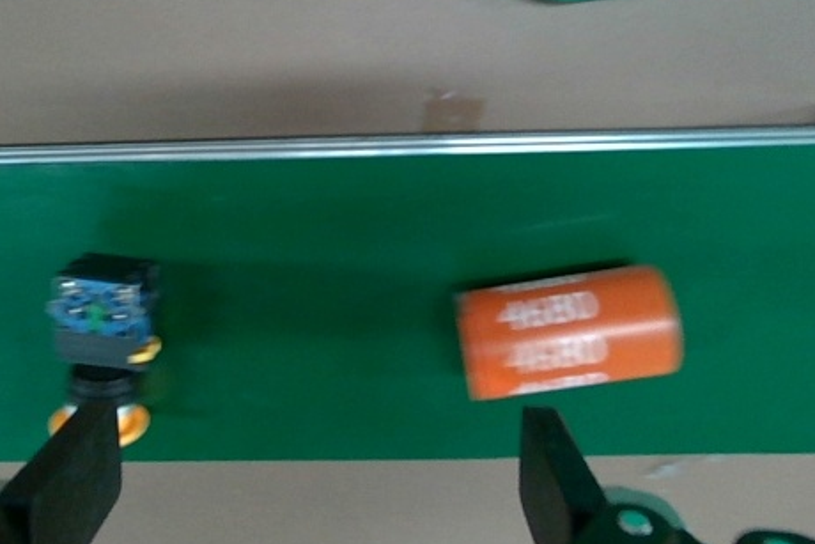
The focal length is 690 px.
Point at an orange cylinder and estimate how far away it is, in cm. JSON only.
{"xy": [569, 332], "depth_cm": 27.1}
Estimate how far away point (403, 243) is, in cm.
29.4
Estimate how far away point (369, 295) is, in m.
0.300
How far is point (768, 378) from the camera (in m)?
0.304
